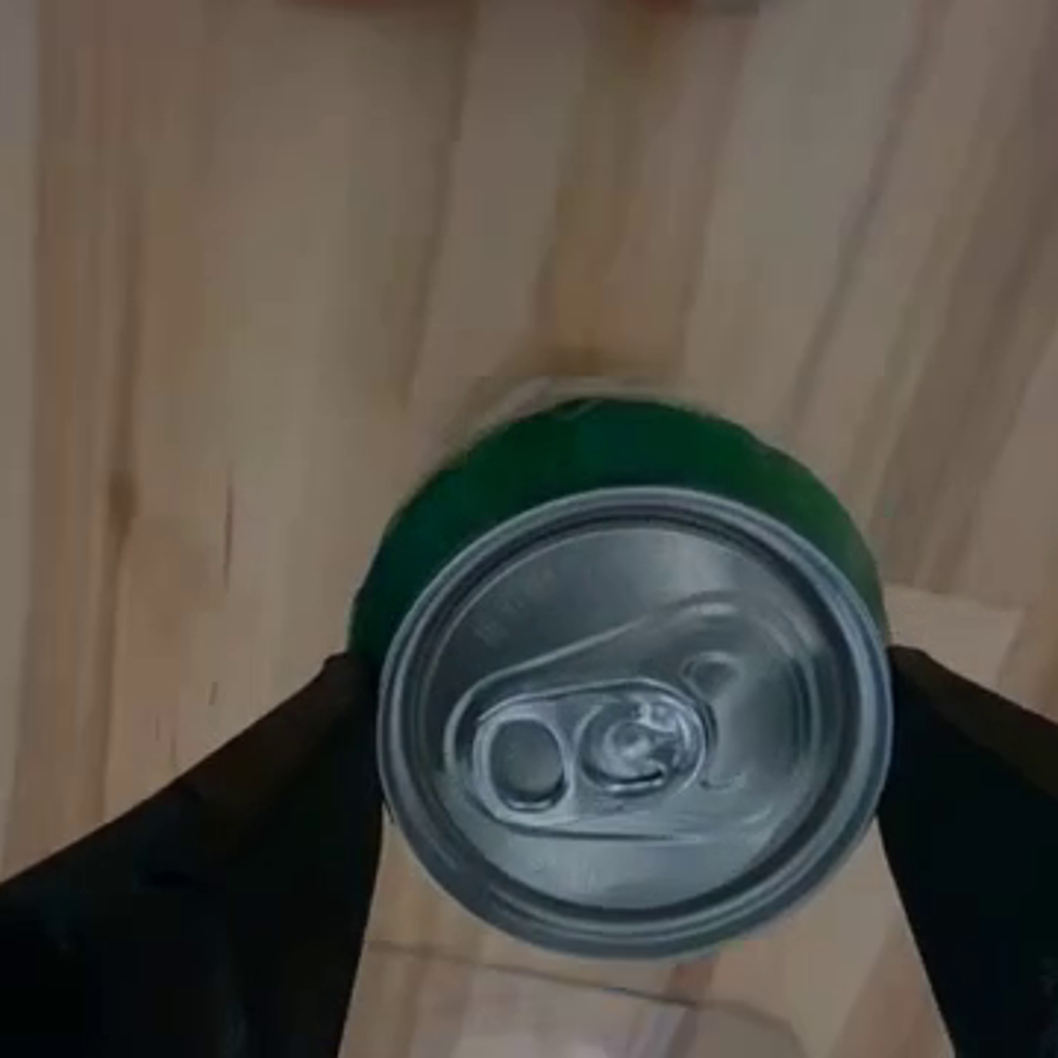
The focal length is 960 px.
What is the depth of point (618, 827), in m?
0.098
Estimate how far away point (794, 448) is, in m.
0.225
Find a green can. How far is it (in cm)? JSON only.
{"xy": [621, 621], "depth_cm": 9.3}
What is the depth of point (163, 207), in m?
0.213
